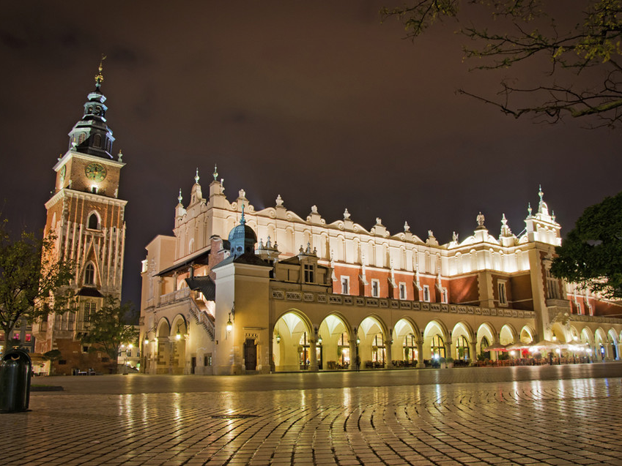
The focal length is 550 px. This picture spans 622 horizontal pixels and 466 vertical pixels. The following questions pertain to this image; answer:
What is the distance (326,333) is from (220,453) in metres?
39.7

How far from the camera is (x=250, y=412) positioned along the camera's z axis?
933 cm

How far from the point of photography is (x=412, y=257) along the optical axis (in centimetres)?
6391

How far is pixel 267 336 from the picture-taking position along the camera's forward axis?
36.1m

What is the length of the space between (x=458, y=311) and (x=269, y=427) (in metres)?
45.9

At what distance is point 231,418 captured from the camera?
833 centimetres

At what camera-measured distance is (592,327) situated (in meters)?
63.8

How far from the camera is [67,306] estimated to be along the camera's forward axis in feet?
206

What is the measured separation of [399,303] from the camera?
4623 cm

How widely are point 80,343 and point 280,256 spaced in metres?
24.7

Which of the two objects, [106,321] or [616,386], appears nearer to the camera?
[616,386]

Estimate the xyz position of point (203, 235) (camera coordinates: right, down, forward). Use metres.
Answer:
(-10.15, 0.28, 51.77)

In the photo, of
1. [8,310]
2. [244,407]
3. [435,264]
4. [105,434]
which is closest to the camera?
[105,434]

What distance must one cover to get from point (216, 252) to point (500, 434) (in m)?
40.3

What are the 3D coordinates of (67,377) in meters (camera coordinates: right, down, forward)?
(-17.61, 10.51, 39.98)

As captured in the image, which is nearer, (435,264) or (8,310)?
(8,310)

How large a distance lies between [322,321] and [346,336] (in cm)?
749

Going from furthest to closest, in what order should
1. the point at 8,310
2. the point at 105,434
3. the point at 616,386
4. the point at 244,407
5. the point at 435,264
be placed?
the point at 435,264 → the point at 8,310 → the point at 616,386 → the point at 244,407 → the point at 105,434

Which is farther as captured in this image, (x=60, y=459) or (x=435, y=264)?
(x=435, y=264)

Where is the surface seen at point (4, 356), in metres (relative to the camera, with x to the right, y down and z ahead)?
(-5.72, 2.31, 10.32)

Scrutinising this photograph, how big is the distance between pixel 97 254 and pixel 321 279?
1217 inches

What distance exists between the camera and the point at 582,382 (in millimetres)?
16439

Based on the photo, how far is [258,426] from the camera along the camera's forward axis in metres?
7.38
